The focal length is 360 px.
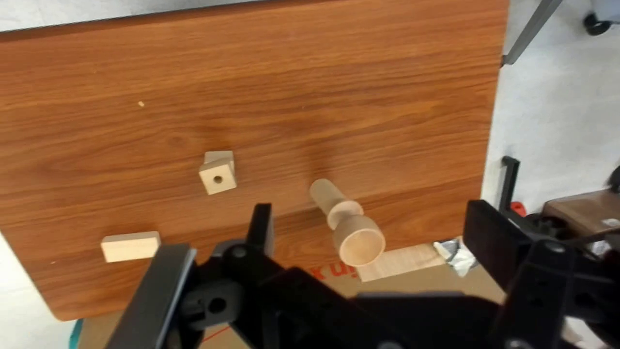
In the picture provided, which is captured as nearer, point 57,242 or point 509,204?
point 57,242

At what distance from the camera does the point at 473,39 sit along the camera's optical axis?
385 millimetres

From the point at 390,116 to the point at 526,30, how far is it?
1.020 metres

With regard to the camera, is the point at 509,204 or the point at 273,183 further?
the point at 509,204

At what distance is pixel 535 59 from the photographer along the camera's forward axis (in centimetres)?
124.7

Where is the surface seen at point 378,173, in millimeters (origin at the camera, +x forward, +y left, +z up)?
(442, -84, 3)

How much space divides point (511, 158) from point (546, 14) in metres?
0.538

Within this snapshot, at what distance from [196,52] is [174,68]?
0.088ft

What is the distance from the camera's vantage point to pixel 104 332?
1.495ft

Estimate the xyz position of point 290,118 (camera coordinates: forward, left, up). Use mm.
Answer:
(388, 22, 62)

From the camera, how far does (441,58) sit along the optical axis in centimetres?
38.8

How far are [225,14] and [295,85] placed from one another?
3.69 inches

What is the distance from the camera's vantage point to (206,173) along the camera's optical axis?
35.2 centimetres

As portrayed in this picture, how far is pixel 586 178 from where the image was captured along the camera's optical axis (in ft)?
5.104

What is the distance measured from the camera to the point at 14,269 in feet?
4.125

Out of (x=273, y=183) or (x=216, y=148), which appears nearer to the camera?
(x=216, y=148)

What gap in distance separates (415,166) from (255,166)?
0.654 feet

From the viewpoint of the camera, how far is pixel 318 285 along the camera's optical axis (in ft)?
0.300

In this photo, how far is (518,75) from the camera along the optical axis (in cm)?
126.3

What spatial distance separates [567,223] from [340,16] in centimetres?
159.0

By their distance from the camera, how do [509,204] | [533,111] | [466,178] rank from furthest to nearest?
[509,204] → [533,111] → [466,178]

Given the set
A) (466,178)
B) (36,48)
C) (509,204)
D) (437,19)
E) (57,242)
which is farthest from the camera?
(509,204)

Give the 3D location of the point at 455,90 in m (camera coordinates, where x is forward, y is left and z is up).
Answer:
(0.409, -0.166, 0.098)
